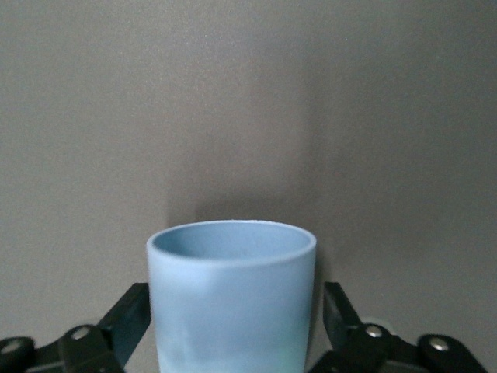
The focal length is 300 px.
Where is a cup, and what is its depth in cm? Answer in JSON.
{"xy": [231, 281], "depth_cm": 12.1}
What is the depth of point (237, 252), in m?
0.168
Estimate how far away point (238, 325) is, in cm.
12.4
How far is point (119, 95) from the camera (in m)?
0.186
